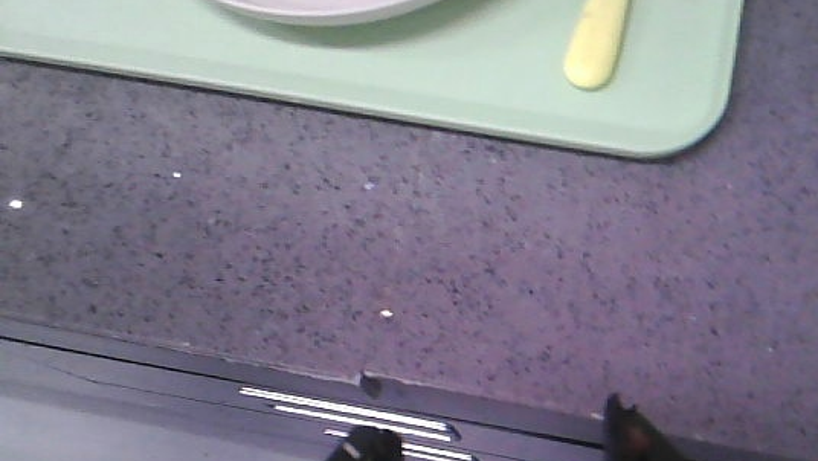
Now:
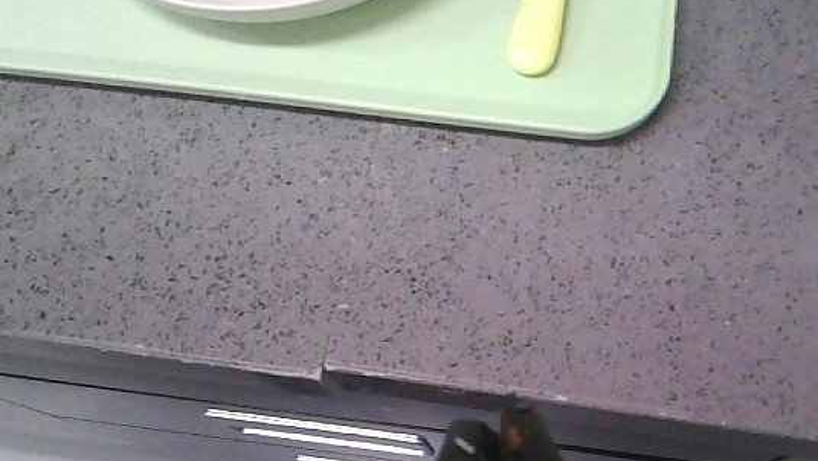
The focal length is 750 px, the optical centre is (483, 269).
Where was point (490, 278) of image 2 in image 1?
[532, 293]
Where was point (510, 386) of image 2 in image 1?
[546, 402]
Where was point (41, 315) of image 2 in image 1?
[91, 308]
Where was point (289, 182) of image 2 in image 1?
[337, 187]
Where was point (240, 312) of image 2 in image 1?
[284, 314]
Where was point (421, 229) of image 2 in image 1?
[466, 240]
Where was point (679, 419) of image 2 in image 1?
[715, 442]
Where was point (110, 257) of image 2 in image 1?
[160, 254]
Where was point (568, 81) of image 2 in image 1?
[623, 96]
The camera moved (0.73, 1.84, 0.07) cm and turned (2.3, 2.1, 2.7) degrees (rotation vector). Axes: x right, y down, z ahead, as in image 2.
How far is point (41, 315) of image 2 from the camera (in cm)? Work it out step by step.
Same point in image 1: (91, 308)
Lens distortion: small
Without the rotation = (91, 308) rotated by (-2.3, -2.1, -2.7) degrees = (57, 359)
Disparity in y = 359 − 315 = 44 px
Pixels from centre = 359 − 269 = 90 px
Depth = (focal length × move down − pixels from centre × move ahead) ÷ disparity = (750 × 1.84 − 90 × 0.07) ÷ 44 = (1380 − 6.3) ÷ 44 = 1373.7 ÷ 44 = 31.2 cm
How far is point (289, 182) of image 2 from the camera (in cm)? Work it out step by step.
Same point in image 1: (337, 187)
Lens distortion: small
Without the rotation = (337, 187) rotated by (-2.3, -2.1, -2.7) degrees = (306, 224)
Disparity in y = 224 − 182 = 42 px
Pixels from centre = 224 − 269 = -45 px
Depth = (focal length × move down − pixels from centre × move ahead) ÷ disparity = (750 × 1.84 − (-45) × 0.07) ÷ 42 = (1380 − (-3.15)) ÷ 42 = 1383.15 ÷ 42 = 32.9 cm
